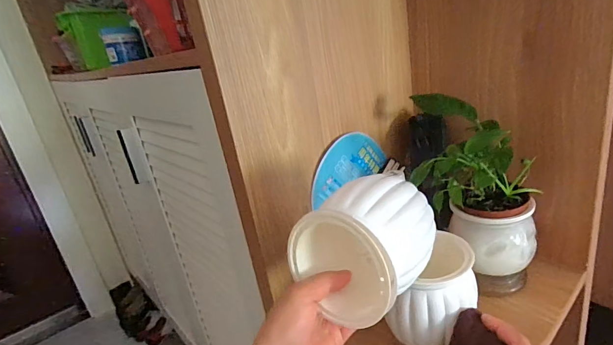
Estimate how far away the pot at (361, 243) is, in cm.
33.5
